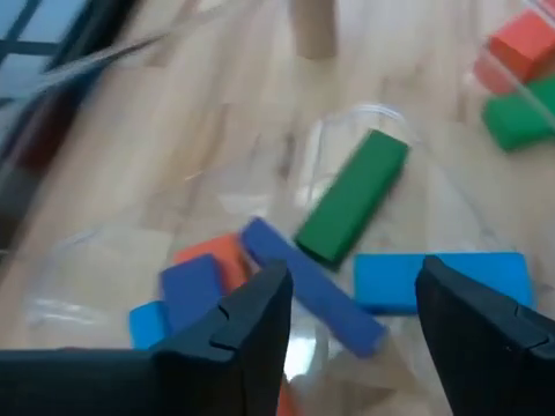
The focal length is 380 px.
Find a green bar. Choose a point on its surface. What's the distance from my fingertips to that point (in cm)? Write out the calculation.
Where the fingertips would meet: at (352, 277), depth ≈ 11.0 cm
Green bar: at (333, 227), depth ≈ 17.9 cm
Ahead = object depth - fingertip depth = 17.9 - 11.0 = 6.9 cm
Right of the fingertips ≈ -0.3 cm
Down from the fingertips ≈ -1.2 cm
Straight-line distance = √(ahead² + right² + down²) = √(6.9² + (-0.3)² + (-1.2)²) = 7.0 cm
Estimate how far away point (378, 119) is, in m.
0.223
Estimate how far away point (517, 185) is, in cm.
19.9
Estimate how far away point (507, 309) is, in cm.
7.1
